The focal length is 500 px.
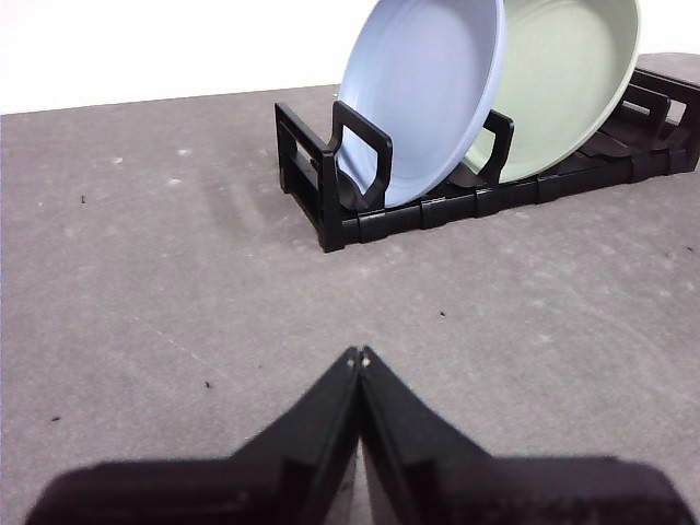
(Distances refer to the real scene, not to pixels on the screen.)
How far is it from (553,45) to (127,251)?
0.393 meters

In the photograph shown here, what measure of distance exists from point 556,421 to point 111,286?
0.935 feet

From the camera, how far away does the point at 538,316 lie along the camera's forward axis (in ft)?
1.037

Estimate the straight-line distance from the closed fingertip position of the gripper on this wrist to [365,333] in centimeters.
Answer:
16.8

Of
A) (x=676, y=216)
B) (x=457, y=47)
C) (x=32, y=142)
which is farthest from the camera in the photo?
(x=32, y=142)

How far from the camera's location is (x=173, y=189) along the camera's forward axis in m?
0.451

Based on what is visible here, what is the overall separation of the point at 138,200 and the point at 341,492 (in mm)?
392

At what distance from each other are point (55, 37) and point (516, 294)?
604 millimetres

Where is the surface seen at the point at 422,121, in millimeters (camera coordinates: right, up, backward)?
(51, 113, -397)

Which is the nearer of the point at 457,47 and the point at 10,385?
the point at 10,385

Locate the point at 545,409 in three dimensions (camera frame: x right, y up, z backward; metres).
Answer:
(0.096, -0.075, -0.256)

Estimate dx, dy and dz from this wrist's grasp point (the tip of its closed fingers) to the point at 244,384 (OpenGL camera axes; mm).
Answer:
(-61, -38, -134)

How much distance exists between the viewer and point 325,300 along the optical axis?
32.6 cm

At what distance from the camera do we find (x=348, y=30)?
28.06 inches

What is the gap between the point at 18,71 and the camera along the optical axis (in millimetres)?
592

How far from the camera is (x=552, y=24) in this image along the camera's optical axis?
44.0 cm

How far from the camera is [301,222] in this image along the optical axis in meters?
0.408

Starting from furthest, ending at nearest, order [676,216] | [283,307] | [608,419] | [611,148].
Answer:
1. [611,148]
2. [676,216]
3. [283,307]
4. [608,419]

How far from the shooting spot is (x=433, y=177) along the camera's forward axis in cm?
34.9

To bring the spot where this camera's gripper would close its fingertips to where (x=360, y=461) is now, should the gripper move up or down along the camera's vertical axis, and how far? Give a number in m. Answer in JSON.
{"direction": "down", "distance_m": 0.064}

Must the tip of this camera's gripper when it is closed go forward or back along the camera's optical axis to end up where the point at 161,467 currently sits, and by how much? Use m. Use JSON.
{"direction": "back", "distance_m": 0.076}

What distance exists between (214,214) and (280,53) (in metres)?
0.377

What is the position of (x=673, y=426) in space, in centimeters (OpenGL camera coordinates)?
(15.7, -8.1, -24.8)

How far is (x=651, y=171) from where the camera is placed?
19.01 inches

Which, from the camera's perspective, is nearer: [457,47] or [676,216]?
[457,47]

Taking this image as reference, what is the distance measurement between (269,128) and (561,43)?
1.051ft
